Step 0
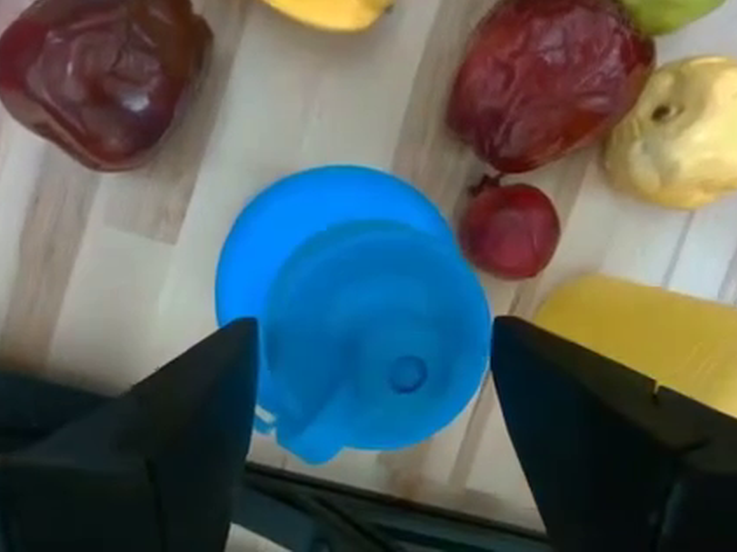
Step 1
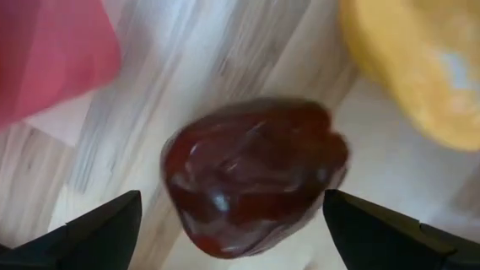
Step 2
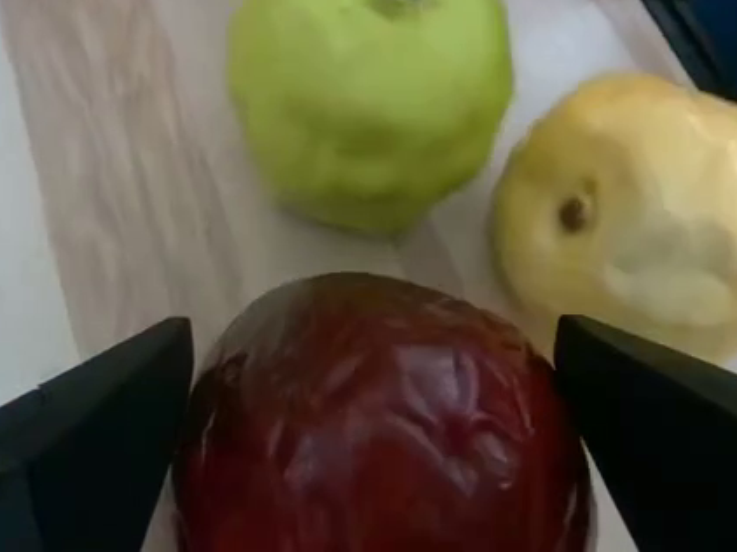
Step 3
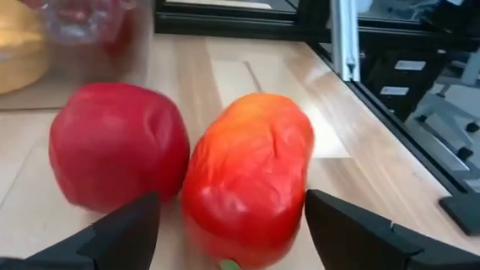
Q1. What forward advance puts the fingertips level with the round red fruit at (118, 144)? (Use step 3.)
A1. About 11 mm, forward only.

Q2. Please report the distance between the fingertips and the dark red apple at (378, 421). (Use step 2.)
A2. roughly 32 mm

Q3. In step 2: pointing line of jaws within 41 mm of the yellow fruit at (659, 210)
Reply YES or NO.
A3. NO.

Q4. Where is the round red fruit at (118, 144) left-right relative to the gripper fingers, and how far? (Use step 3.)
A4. It comes to 49 mm to the left.

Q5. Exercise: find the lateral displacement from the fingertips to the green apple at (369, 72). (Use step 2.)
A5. Close to 2 mm to the left.

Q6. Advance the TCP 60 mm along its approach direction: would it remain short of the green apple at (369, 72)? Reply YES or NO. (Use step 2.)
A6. NO.

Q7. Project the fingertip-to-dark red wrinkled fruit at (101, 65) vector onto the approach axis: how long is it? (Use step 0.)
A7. That'd be 118 mm.

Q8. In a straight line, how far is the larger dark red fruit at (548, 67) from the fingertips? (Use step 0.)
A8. approx 174 mm

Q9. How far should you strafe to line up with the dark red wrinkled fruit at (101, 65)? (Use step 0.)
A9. Something like 94 mm to the left.

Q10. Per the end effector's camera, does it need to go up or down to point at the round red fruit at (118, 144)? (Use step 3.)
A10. The gripper should go up.

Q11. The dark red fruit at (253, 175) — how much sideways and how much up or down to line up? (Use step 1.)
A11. The offset is 6 mm to the right and 13 mm up.

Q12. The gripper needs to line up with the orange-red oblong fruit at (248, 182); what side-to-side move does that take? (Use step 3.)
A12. 4 mm to the right or so.

